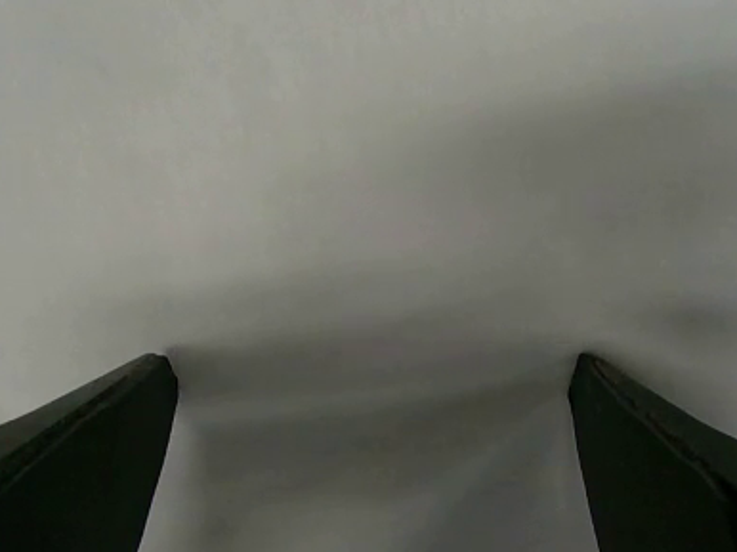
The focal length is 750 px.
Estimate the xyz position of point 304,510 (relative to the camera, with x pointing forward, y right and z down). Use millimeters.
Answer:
(161, -14, 51)

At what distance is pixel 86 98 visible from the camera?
0.146m

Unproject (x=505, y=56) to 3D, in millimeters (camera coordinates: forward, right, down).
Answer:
(135, 25, -40)

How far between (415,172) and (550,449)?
0.063 m

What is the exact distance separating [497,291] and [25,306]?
0.097 meters

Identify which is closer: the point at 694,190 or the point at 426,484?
the point at 694,190

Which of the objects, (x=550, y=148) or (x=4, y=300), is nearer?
(x=550, y=148)

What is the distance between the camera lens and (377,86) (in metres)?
0.139

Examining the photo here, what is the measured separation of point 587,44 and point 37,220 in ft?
0.367

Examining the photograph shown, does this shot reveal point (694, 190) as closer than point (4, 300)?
Yes

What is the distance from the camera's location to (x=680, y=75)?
0.131m

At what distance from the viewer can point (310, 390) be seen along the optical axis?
0.155 metres

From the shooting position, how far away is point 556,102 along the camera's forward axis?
135 mm

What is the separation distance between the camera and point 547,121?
136 mm

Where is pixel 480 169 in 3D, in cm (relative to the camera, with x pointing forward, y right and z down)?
(14.0, 2.1, -2.0)

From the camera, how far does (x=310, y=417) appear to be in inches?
6.14

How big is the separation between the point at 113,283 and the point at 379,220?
0.056m

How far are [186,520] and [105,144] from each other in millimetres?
82

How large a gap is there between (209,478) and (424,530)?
1.88 inches

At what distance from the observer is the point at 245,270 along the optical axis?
0.493ft

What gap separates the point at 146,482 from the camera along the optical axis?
0.136 metres
